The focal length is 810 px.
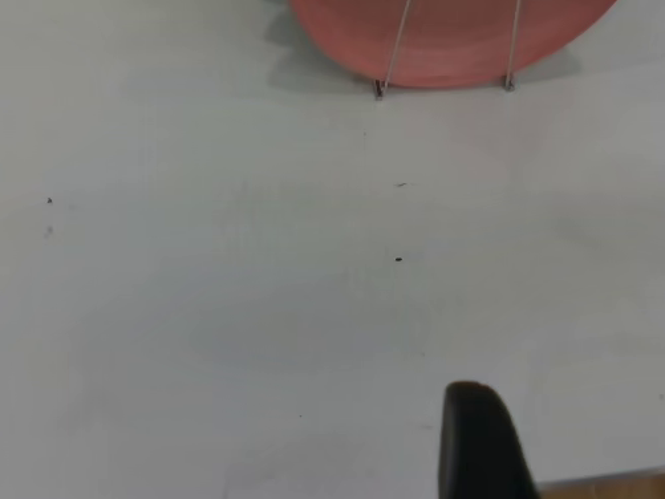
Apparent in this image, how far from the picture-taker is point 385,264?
47.7 cm

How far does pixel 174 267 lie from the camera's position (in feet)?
1.56

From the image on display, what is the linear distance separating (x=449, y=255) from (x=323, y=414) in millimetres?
121

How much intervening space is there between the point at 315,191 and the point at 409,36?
0.367 ft

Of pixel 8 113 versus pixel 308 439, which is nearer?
pixel 308 439

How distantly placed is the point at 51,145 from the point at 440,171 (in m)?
0.25

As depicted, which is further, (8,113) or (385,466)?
(8,113)

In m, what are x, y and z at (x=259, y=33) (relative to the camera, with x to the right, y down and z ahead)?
(-0.050, -0.148, 0.560)

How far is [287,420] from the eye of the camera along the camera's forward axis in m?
0.43

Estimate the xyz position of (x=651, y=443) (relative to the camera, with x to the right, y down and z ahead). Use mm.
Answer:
(164, 101, 428)

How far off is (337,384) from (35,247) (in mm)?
199

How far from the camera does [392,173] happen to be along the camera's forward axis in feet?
1.66

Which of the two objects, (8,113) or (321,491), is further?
(8,113)

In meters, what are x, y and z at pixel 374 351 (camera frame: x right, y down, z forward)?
(0.024, 0.057, 0.452)

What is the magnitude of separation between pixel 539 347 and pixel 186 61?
295 mm

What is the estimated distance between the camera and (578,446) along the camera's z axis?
0.43m

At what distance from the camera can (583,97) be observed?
53.3 centimetres

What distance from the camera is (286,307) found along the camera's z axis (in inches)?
18.27

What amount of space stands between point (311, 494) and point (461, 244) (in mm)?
169

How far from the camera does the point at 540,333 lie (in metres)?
0.46

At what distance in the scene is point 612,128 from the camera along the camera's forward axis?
1.712 ft
